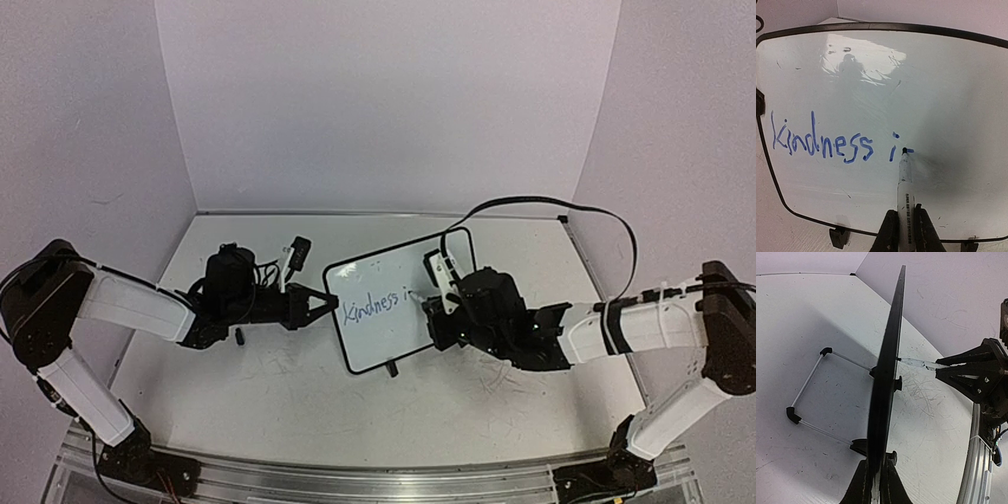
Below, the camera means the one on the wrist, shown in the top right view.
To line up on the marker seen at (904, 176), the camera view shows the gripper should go up.
